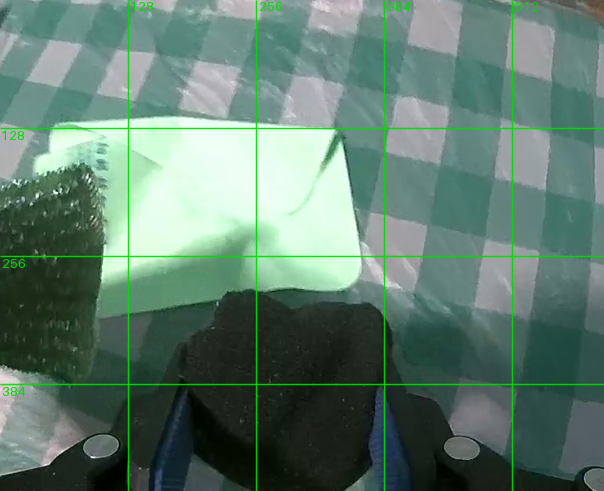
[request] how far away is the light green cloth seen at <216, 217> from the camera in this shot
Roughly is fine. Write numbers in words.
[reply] Twenty-four centimetres.
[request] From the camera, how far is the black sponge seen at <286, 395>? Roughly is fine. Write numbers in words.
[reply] Ten centimetres.
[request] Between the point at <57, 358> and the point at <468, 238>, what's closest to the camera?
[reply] The point at <57, 358>.
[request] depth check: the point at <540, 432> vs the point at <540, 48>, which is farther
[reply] The point at <540, 48>.
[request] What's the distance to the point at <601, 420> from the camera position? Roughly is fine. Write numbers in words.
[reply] Nineteen centimetres.
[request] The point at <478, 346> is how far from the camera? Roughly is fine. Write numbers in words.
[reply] Twenty-one centimetres.
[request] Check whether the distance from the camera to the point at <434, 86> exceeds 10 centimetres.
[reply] Yes.
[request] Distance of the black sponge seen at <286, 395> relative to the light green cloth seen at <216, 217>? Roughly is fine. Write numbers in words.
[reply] Fifteen centimetres.
